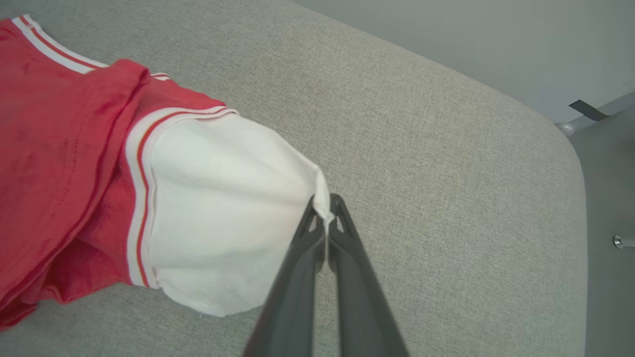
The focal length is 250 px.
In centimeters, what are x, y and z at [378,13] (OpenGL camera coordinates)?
(11.1, 29.6, -43.0)

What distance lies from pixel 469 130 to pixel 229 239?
0.855 ft

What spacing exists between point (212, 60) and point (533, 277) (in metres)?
0.36

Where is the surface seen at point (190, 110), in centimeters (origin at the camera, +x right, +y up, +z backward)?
(-6.9, 3.7, -13.2)

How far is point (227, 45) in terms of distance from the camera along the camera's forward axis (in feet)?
0.78

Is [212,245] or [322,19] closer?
[212,245]

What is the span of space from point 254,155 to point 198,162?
27 mm

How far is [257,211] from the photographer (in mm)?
117

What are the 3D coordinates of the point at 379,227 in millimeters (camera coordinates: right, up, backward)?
(52, -42, -204)

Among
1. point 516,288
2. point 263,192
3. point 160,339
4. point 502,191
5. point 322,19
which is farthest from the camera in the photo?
point 322,19

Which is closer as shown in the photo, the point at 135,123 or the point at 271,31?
the point at 135,123

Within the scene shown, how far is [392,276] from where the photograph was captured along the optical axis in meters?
0.19

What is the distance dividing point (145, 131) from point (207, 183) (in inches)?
1.62

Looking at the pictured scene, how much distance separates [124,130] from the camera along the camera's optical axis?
120 millimetres

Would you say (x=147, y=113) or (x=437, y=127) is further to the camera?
(x=437, y=127)

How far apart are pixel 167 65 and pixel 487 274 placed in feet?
1.12

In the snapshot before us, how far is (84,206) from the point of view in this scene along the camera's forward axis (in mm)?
119

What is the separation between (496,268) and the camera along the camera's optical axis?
0.21 metres

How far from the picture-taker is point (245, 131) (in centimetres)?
13.0

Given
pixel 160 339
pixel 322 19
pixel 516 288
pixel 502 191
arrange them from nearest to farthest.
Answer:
pixel 160 339 < pixel 516 288 < pixel 502 191 < pixel 322 19

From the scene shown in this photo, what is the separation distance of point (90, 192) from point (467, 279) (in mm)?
270

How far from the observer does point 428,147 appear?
0.24m

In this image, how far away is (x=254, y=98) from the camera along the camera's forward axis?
22.1cm
